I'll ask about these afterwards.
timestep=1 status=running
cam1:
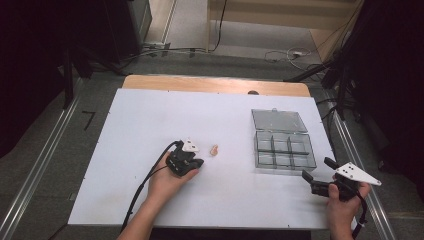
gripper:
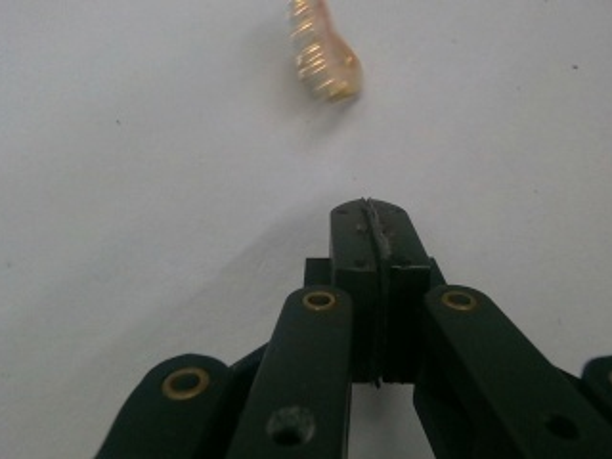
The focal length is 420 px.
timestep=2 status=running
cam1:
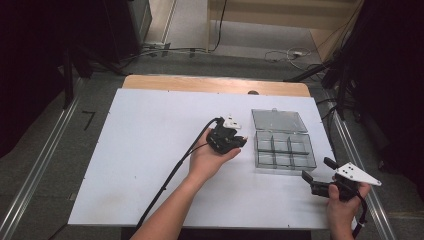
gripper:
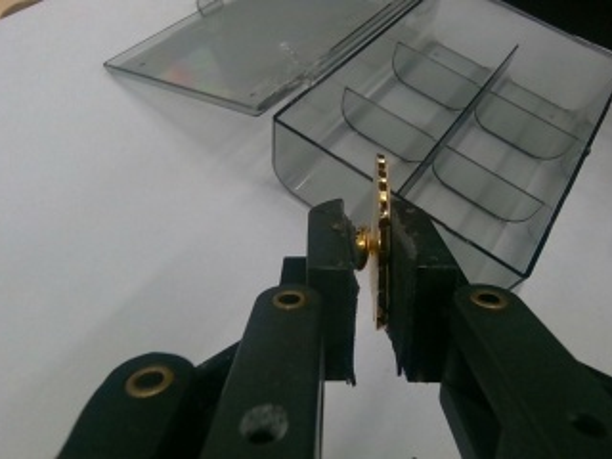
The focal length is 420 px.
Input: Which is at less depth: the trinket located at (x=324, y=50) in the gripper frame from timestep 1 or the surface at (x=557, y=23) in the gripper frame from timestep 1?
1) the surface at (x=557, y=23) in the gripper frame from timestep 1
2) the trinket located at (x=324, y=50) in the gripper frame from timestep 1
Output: 2)
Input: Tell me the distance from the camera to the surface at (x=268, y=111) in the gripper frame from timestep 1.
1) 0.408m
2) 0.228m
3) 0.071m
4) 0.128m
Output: 4)
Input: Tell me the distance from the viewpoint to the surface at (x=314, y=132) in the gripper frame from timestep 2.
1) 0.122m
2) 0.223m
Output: 2)
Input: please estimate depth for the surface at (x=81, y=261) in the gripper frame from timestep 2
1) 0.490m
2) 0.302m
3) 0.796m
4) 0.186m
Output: 4)
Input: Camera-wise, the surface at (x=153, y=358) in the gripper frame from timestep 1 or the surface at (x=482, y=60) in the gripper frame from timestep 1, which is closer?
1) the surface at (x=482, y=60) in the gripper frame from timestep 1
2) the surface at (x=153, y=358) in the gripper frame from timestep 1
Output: 2)
